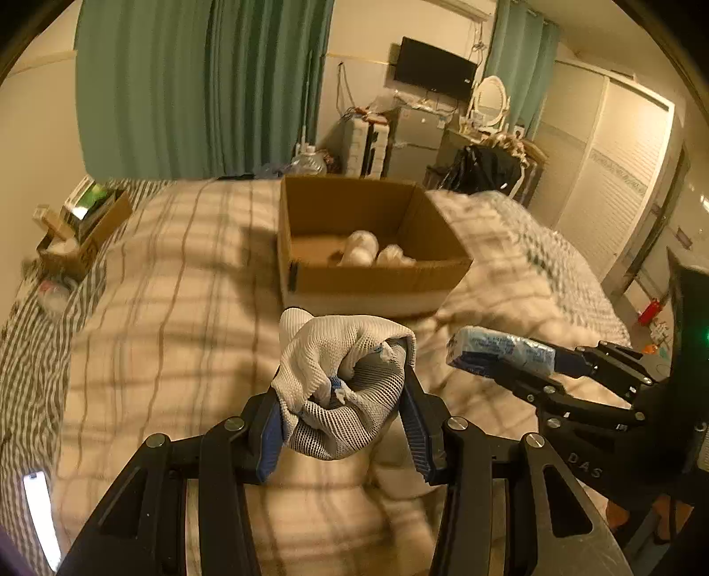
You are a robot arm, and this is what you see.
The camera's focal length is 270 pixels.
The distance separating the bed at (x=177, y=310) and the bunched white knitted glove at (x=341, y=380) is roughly 219 mm.
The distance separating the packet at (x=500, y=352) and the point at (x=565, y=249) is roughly 698 mm.
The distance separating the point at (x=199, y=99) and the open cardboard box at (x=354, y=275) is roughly 2190 mm.
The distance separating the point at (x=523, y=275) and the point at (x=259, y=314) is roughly 411 mm.
